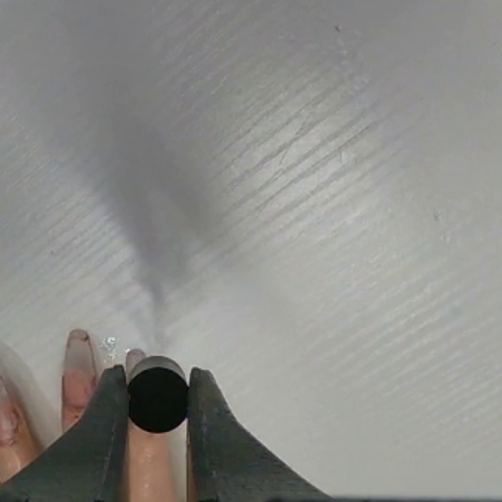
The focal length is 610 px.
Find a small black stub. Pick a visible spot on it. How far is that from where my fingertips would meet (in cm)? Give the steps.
Where the fingertips would meet: at (162, 381), depth ≈ 14.9 cm
Small black stub: at (157, 390), depth ≈ 14.2 cm
Forward = object depth - fingertip depth = 14.2 - 14.9 = -0.7 cm
Right of the fingertips ≈ -0.1 cm
Down from the fingertips ≈ 0.1 cm
Total distance = √(forward² + right² + down²) = √((-0.7)² + (-0.1)² + 0.1²) = 0.7 cm
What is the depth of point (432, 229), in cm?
16.5
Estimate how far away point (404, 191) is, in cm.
16.0
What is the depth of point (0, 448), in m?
0.20
